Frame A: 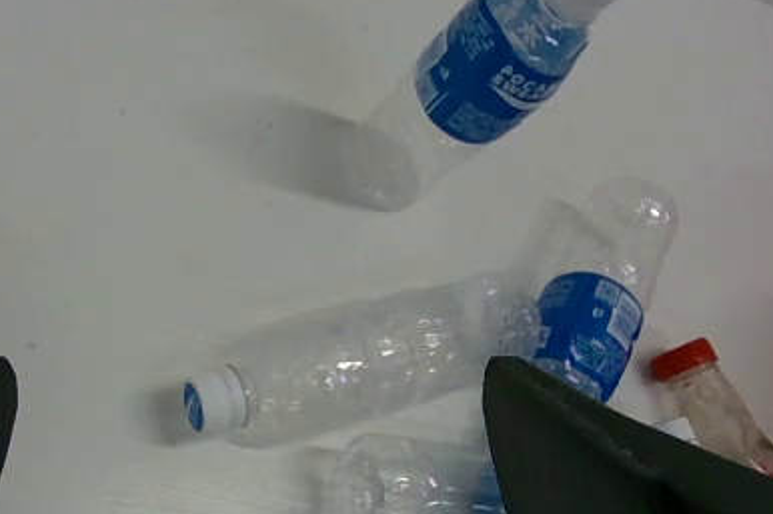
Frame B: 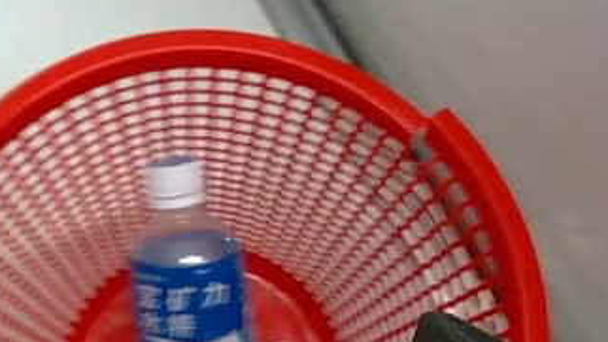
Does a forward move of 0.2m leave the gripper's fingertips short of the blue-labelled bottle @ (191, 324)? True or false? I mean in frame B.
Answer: False
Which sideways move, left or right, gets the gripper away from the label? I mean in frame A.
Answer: Left
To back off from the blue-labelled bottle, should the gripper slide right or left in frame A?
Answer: Left
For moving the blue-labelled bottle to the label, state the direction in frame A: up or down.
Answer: Down
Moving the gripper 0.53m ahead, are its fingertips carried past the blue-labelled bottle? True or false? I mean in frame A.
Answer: True
